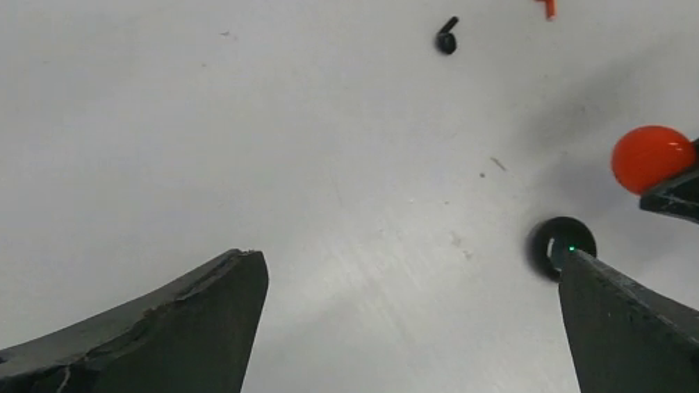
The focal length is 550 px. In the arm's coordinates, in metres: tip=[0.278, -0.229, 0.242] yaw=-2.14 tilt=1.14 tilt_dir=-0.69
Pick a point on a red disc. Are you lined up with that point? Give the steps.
Red disc: pixel (649, 154)
Spot straight below the gripper: (326, 301)
Gap right in the image ≈ 0.178 m
Gap up in the image ≈ 0.083 m
Image right, in the arm's axes = (cos(yaw), sin(yaw)) = (cos(-2.14), sin(-2.14)) = (-0.539, -0.842)
Image up, in the arm's axes = (-sin(yaw), cos(yaw)) = (0.842, -0.539)
Move = gap right × image right + gap up × image up = 0.178 × (-0.539, -0.842) + 0.083 × (0.842, -0.539) = (-0.026, -0.195) m
Goal = tip + move = (0.278, -0.229) + (-0.026, -0.195) = (0.252, -0.424) m
Distance to move = √((-0.026)² + (-0.195)²) = 0.197 m
Lined up (within 0.02 m)? 0.197 ≥ 0.02, so no
